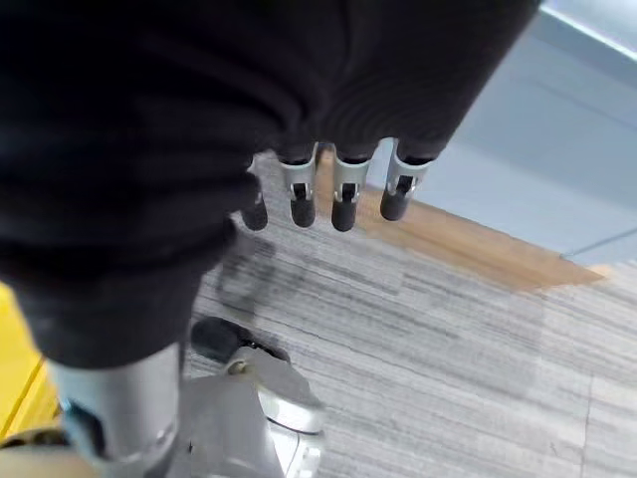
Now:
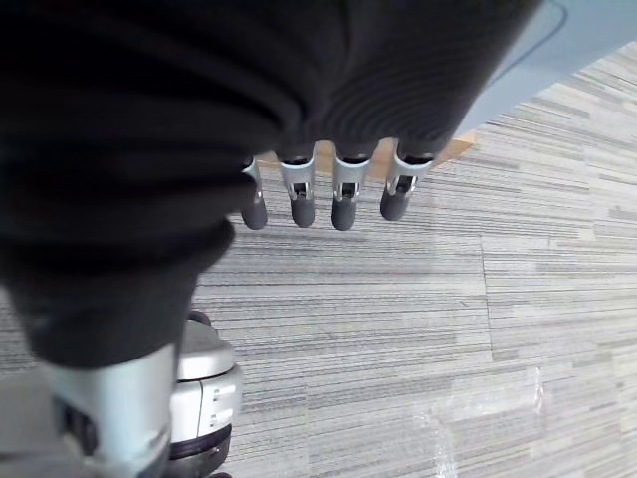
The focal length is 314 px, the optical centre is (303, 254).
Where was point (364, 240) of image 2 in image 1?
[456, 336]
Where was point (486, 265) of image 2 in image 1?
[591, 412]
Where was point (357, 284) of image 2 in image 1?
[437, 380]
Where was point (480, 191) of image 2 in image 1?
[600, 326]
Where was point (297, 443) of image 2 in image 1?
out of view
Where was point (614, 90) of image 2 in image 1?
out of view
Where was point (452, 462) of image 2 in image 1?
out of view
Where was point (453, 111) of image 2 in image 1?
on the gripper
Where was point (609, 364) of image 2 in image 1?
out of view
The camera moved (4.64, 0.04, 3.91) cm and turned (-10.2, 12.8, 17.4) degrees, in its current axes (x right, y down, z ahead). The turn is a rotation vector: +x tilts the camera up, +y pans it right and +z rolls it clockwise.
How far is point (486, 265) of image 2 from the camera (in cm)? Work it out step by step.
Match in image 1: (591, 412)
Lens distortion: small
Corrected for the turn = (591, 412) rotated by (10.2, -12.8, -17.4) degrees = (493, 265)
Shift in x = 493 − 486 = 7 px, too small to triangulate
Depth ≈ 76.7 cm
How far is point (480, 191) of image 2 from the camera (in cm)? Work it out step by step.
Match in image 1: (600, 326)
Lens distortion: small
Corrected for the turn = (600, 326) rotated by (10.2, -12.8, -17.4) degrees = (488, 195)
Shift in x = 488 − 480 = 8 px, too small to triangulate
Depth ≈ 79.0 cm
